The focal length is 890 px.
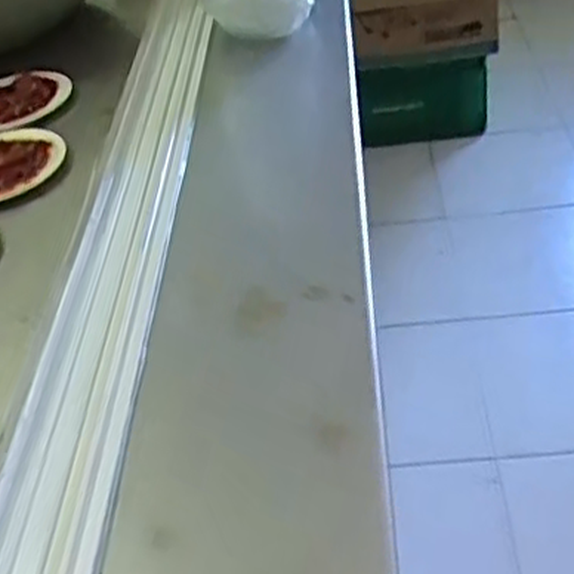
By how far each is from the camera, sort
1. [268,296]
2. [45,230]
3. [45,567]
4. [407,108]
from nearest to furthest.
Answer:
[45,567]
[268,296]
[45,230]
[407,108]

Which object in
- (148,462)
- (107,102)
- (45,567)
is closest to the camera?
(45,567)

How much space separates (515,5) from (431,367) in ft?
4.814

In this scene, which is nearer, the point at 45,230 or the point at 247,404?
the point at 247,404

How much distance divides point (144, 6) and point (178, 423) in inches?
36.84

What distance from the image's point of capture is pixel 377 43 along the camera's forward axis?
2326 millimetres

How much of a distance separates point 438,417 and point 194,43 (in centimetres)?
94.6

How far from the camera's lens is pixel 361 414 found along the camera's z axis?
2.093 ft

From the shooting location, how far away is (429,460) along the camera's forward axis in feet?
5.802

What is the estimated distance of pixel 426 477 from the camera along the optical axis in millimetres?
1770

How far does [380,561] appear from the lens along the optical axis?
549 mm

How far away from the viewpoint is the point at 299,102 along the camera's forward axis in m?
1.177

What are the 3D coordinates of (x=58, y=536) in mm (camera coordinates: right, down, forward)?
(-146, 159, 572)

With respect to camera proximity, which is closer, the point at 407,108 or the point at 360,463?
the point at 360,463

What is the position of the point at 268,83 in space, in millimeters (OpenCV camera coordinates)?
(-25, -271, 1168)

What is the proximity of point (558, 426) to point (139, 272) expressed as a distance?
122.5 centimetres

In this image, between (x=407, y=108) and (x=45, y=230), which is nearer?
(x=45, y=230)

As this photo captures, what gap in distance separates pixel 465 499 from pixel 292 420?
120.3 centimetres

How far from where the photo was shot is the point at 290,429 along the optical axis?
0.642m

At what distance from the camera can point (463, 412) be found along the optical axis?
69.58 inches

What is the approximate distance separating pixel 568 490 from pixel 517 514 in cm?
11.0

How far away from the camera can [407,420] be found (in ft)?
5.849

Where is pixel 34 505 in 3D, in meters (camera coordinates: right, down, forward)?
(-0.167, 0.144, 0.589)
